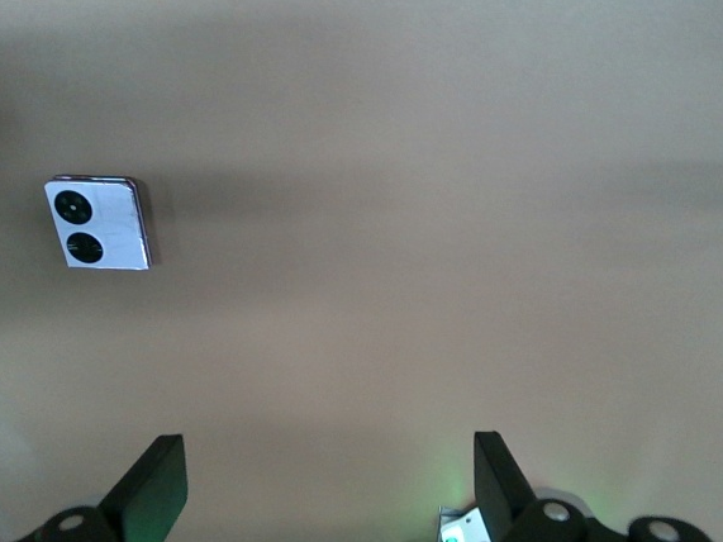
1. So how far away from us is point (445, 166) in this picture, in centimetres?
40.8 cm
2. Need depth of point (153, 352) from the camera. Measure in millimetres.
516 mm
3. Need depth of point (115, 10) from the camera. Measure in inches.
13.8 in
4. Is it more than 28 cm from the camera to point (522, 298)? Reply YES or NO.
YES
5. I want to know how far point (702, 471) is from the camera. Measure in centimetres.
60.1 cm
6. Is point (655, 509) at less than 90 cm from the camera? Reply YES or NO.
YES
